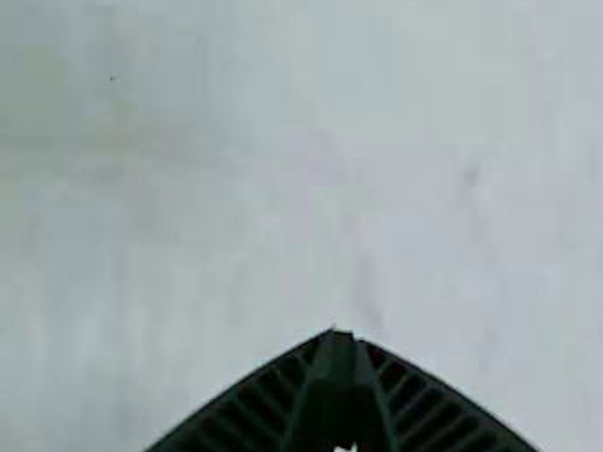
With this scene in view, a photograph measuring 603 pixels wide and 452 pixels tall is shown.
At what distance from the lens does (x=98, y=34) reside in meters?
0.19

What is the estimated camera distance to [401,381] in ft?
0.39

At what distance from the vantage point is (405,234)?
0.18 metres

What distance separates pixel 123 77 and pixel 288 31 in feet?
0.13

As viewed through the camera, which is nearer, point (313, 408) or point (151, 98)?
point (313, 408)

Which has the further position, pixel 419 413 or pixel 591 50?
pixel 591 50

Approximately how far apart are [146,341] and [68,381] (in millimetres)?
21

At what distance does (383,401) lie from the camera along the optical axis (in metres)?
0.11

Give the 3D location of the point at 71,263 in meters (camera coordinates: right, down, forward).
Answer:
(-0.053, 0.009, 0.194)

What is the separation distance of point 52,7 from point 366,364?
117mm

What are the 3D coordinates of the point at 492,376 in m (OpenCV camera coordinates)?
(0.045, 0.036, 0.185)

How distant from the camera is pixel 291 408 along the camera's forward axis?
0.375 feet

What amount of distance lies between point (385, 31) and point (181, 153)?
0.05 metres

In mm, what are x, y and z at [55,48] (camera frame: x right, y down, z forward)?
(-55, -40, 190)

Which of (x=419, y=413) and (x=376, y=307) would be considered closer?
(x=419, y=413)

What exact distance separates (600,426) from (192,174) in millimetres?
112

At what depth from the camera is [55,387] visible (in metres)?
0.20

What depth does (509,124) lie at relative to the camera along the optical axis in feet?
0.59

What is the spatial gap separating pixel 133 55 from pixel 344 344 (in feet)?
0.30

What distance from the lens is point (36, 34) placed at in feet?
0.62

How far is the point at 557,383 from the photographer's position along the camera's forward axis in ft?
0.60
